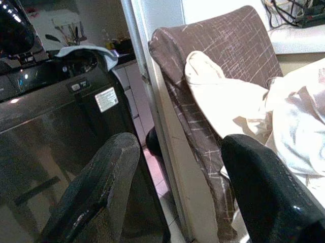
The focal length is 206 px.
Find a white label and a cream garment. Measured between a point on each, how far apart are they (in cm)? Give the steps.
White label: pixel (105, 99), depth ≈ 52.6 cm
Cream garment: pixel (228, 101), depth ≈ 33.4 cm
Difference in the image plane ≈ 25.7 cm
Depth difference = 52.6 − 33.4 = 19.2 cm
Total distance = √(difference in the image plane² + depth difference²) = √(25.7² + 19.2²) = 32.1 cm
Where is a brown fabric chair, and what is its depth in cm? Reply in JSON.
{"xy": [213, 56], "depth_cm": 38.2}
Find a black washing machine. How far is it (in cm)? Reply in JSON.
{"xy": [61, 131], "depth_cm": 46.0}
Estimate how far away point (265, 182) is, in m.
0.064
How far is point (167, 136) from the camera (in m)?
0.671
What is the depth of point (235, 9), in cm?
50.9
